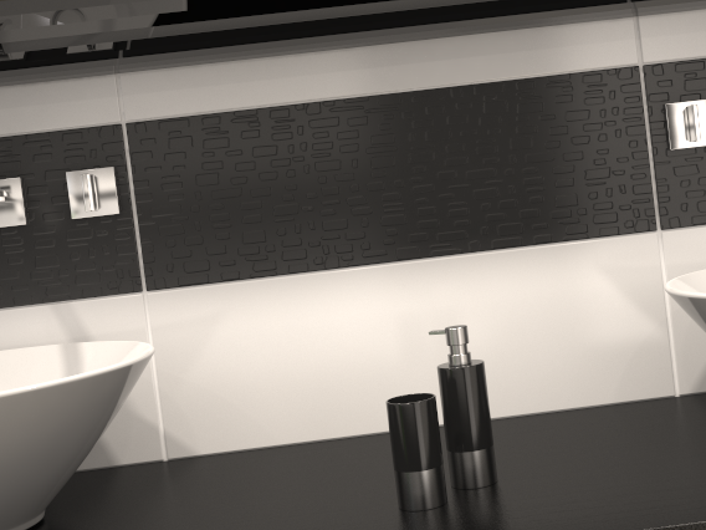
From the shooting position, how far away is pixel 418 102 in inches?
71.2

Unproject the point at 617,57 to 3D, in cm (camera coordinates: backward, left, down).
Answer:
(-179, -44, -34)

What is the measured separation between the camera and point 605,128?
179 cm

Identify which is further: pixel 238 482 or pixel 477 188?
pixel 477 188

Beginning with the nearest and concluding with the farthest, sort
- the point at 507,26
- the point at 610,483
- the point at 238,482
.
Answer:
the point at 610,483 → the point at 238,482 → the point at 507,26

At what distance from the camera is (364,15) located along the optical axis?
1.66 meters

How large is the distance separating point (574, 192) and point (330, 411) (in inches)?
21.5

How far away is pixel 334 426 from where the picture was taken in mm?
1849

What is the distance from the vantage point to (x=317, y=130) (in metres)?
1.82

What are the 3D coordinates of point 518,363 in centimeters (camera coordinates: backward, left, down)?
(-183, -28, 16)

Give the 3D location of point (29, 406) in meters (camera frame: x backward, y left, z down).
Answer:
(-1.35, 0.38, 0.17)

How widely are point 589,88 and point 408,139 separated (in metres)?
0.31

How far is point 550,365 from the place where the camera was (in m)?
1.82

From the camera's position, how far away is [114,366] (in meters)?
1.44

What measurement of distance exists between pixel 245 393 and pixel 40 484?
1.47 ft

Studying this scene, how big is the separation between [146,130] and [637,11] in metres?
0.82

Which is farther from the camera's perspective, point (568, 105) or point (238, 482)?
point (568, 105)

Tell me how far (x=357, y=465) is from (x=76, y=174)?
66 centimetres

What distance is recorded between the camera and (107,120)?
184cm

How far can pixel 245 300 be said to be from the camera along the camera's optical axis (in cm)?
184

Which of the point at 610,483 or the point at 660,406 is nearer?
the point at 610,483

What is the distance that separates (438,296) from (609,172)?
353 mm

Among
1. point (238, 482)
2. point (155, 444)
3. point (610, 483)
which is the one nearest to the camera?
point (610, 483)
